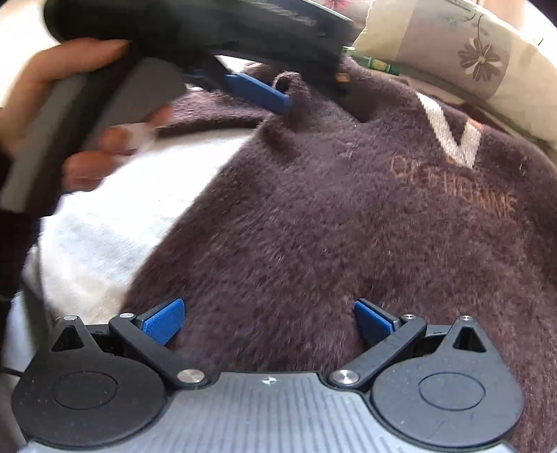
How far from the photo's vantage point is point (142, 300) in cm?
14.5

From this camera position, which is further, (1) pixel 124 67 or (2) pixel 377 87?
(2) pixel 377 87

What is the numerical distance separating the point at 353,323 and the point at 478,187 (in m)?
0.199

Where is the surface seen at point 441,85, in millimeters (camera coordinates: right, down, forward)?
(361, -316, 433)

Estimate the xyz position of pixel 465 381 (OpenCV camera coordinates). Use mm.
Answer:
(49, 39, 45)

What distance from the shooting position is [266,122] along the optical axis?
9.60 inches

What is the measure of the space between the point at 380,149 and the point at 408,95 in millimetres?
116

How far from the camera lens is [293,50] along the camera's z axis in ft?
0.306

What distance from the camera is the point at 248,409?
0.044m

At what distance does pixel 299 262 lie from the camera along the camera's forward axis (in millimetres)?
160

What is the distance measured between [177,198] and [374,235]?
15.9 cm

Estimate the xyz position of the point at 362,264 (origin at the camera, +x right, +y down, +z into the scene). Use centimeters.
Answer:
(5.3, 2.3, 15.8)

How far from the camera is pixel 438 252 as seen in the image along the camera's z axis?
0.161 metres

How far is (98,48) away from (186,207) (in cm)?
14.4

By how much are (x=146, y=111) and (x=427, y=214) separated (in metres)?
0.203

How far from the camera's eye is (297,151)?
229 mm

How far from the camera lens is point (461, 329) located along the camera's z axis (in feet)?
0.230

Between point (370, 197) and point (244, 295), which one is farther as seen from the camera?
point (370, 197)

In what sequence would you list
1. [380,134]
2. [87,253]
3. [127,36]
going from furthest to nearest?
1. [380,134]
2. [87,253]
3. [127,36]

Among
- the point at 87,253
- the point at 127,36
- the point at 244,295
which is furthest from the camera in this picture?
the point at 87,253

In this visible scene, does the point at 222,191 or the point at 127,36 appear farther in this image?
the point at 222,191

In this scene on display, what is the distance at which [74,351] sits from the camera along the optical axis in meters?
0.051

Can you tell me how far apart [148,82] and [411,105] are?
0.936ft
